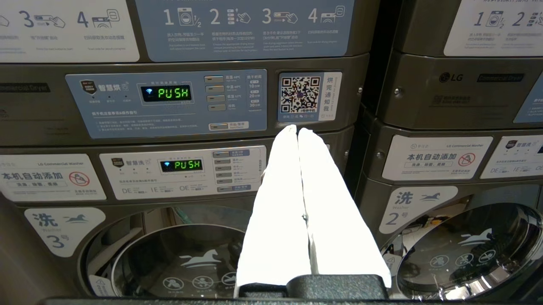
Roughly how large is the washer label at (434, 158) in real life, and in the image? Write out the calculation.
Actual size: about 19.2 cm
Edges: (387, 157), (481, 159)
Size in pixels = sqrt((481 - 387)^2 + (159 - 157)^2) = 94 px
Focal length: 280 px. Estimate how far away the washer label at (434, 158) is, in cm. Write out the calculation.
Distance = focal length * actual size / size in pixels = 280 * 19.2 / 94 = 57.2 cm
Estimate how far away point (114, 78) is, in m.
0.39
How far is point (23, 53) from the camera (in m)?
0.36
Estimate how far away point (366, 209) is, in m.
0.65
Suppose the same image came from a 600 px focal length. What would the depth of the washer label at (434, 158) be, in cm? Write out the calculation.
Distance = focal length * actual size / size in pixels = 600 * 19.2 / 94 = 122.6 cm
